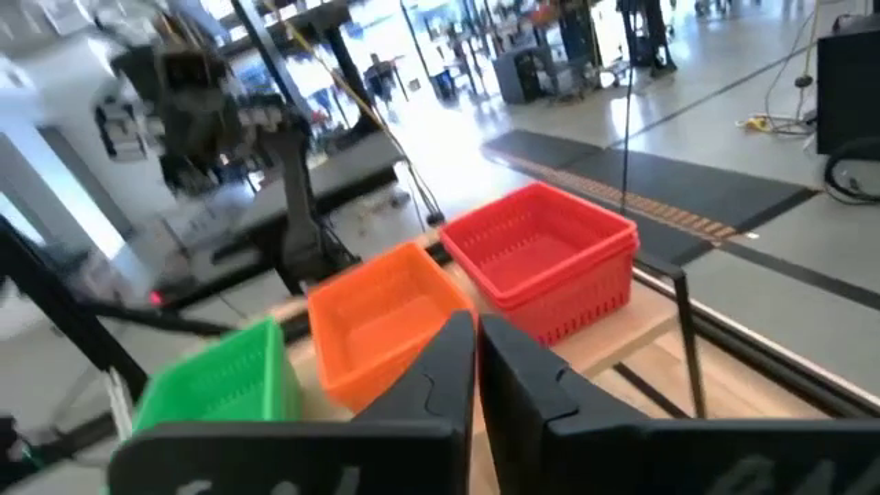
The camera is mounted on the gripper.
gripper aperture needed for the red basket at (542, 246) (meters)? -> About 0.119 m.
What distance separates the red basket at (542, 246) from the camera (meters)? -> About 0.444 m.
